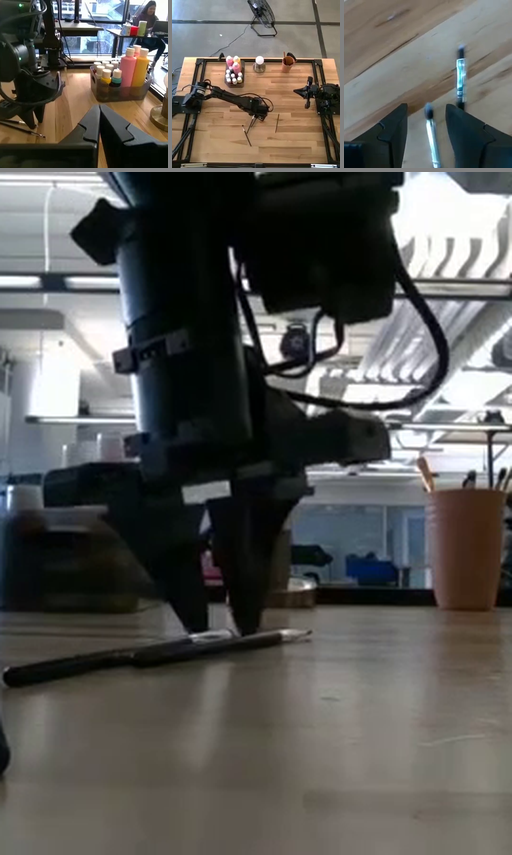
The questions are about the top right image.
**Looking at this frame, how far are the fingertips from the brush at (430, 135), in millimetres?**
20

